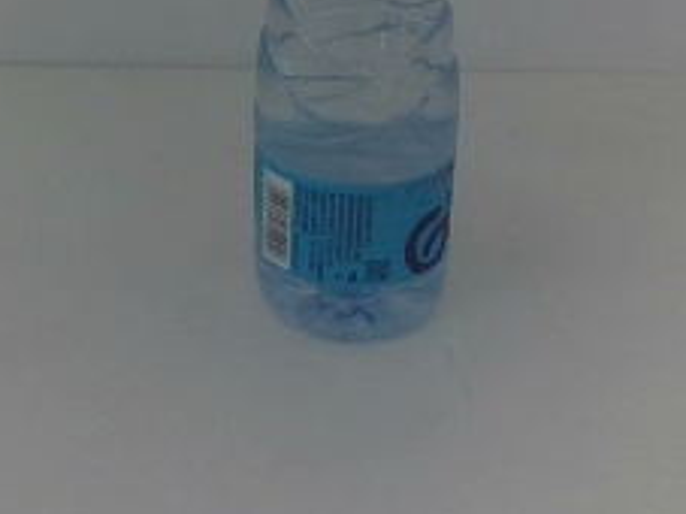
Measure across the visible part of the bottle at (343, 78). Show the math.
True size ≈ 6.2 cm
Edge pixels: (258, 78), (457, 78)
Size in the image = 457 - 258 = 199 px
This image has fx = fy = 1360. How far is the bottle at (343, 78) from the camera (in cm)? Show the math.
Distance from the camera = focal length × true size / size in the image = 1360 × 6.2 / 199 = 42.4 cm
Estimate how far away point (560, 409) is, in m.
0.422
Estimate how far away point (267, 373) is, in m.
0.432
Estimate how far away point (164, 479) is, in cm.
38.6
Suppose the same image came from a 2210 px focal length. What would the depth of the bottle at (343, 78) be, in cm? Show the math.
Distance from the camera = focal length × true size / size in the image = 2210 × 6.2 / 199 = 68.9 cm
